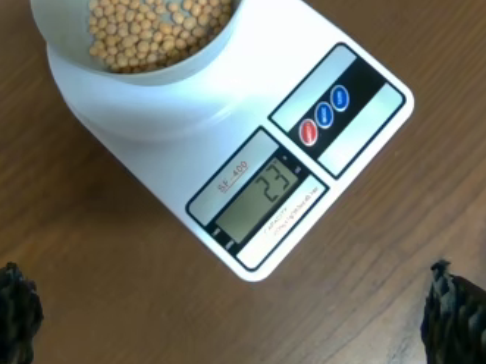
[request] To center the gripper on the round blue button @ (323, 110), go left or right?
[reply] right
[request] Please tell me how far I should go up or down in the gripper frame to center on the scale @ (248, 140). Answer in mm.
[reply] down: 58 millimetres
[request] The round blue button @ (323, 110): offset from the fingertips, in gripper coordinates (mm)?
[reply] right: 54 millimetres, then down: 44 millimetres, then forward: 195 millimetres
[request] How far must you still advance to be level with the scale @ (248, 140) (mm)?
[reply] 185 millimetres
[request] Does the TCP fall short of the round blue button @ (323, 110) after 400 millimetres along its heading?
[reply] no
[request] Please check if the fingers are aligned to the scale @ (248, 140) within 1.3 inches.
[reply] no
